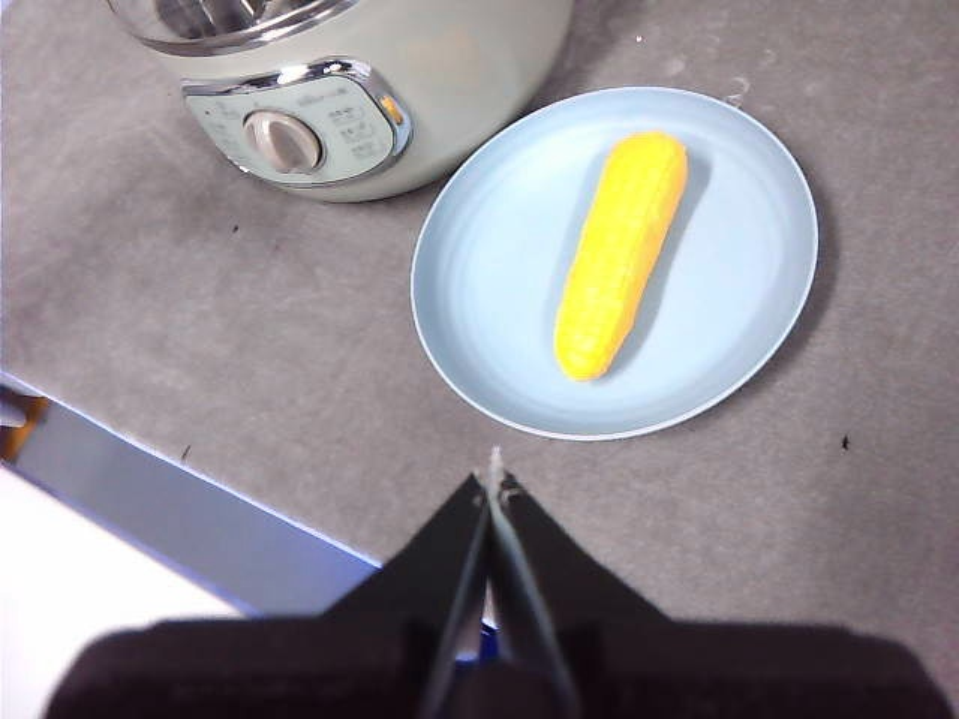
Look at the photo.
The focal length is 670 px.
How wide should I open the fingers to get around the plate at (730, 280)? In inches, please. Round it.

~8 inches

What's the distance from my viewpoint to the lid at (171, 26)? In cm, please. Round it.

~37 centimetres

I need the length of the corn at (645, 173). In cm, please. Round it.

~13 centimetres

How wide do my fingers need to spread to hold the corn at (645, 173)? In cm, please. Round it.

~4 centimetres

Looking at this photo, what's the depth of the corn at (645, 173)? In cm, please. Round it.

~33 centimetres

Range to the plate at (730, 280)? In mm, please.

~328 millimetres

